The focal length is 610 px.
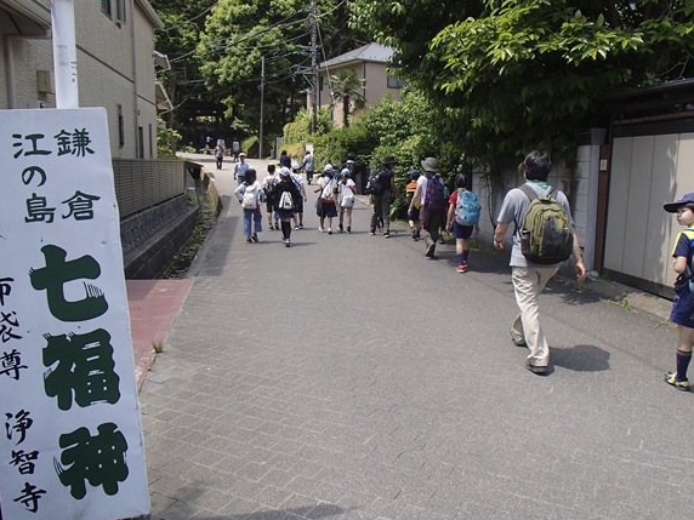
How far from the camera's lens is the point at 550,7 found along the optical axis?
7862 millimetres

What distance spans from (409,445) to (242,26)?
44.8 meters

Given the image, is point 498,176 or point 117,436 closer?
point 117,436

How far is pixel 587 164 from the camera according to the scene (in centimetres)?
877

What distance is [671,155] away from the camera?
7318 millimetres

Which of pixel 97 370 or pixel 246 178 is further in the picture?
pixel 246 178

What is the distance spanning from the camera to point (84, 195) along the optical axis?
3.01 m

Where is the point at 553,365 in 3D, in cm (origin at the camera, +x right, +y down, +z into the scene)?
(195, 99, 573)

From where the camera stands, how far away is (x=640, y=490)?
369cm

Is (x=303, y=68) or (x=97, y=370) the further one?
(x=303, y=68)

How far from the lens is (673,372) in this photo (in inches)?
211

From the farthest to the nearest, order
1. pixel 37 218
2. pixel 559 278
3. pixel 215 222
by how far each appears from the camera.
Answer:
pixel 215 222 > pixel 559 278 > pixel 37 218

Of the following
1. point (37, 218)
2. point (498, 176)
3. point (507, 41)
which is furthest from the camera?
point (498, 176)

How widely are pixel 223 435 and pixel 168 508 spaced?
88 cm

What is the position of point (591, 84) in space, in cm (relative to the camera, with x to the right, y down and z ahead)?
(322, -231, 801)

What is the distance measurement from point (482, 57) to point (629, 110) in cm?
217

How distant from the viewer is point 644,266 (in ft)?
25.7

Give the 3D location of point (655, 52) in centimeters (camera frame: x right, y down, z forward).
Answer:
(431, -289, 848)

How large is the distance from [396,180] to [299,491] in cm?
1294

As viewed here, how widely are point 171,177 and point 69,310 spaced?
14424mm

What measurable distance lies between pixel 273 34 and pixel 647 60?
3821cm

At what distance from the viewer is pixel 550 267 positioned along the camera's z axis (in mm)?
5505

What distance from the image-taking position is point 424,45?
32.7 feet
